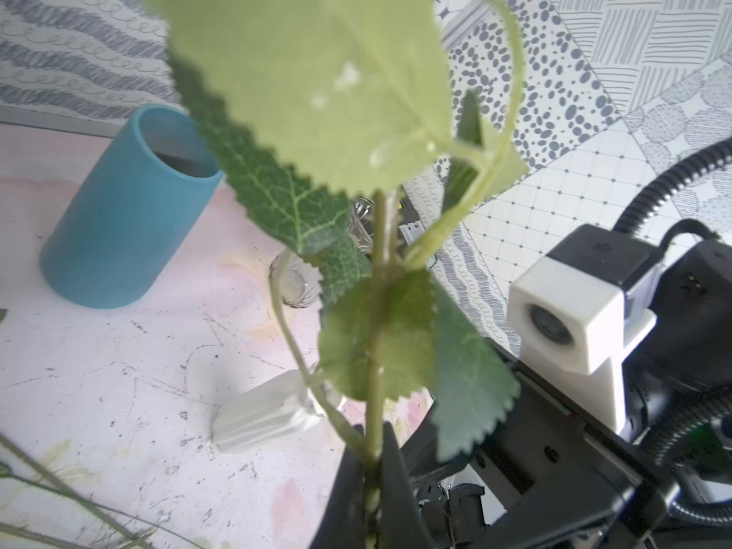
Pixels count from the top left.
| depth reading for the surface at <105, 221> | 25.6 centimeters |
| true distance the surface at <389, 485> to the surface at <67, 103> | 56.9 centimeters |
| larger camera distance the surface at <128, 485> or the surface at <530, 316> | the surface at <128, 485> |
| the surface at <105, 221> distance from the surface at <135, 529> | 26.8 centimeters |
